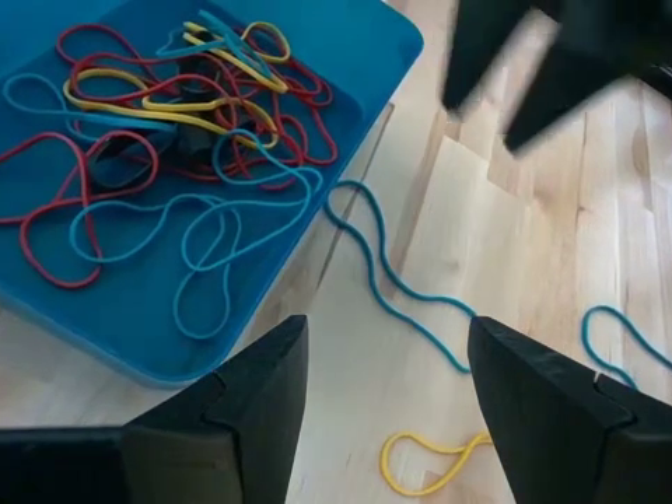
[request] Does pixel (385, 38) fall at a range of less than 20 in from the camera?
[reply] Yes
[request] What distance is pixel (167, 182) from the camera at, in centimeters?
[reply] Close to 25 cm.
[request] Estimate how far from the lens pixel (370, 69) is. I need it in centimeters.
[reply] I'd estimate 32 cm.
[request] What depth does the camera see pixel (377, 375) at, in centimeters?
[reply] Its depth is about 24 cm.
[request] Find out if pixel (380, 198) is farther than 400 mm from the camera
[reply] No
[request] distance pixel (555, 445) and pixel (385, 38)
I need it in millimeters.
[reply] Best guess: 290 mm.
